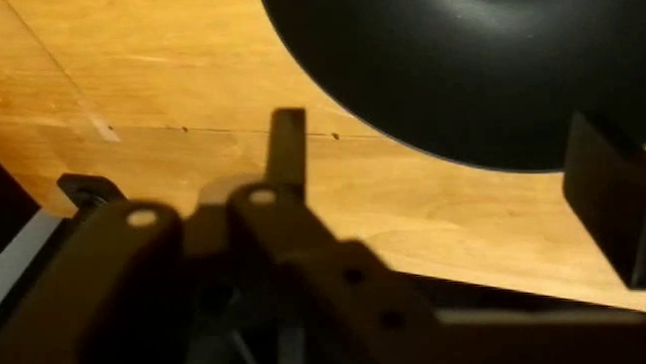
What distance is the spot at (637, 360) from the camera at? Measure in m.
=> about 0.091 meters
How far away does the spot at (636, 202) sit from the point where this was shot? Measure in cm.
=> about 13.5 centimeters
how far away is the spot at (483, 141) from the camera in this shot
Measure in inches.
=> about 15.5 inches
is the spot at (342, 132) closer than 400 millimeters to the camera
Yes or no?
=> no
